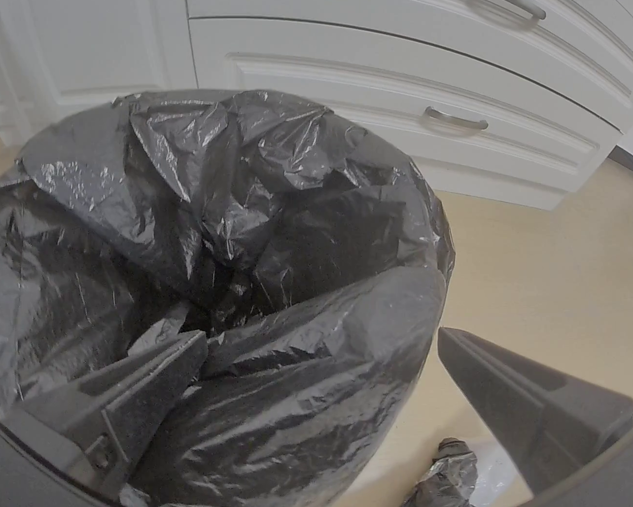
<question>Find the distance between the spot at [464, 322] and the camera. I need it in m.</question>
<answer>0.339m</answer>
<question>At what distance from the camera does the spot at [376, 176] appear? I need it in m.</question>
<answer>0.117m</answer>
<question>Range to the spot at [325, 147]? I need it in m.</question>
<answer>0.130m</answer>
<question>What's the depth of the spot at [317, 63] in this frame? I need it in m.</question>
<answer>0.271m</answer>
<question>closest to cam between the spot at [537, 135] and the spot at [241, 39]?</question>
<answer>the spot at [241, 39]</answer>
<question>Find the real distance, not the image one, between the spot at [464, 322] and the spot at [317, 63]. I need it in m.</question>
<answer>0.417m</answer>
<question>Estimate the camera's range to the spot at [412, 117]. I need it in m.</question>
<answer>0.330m</answer>
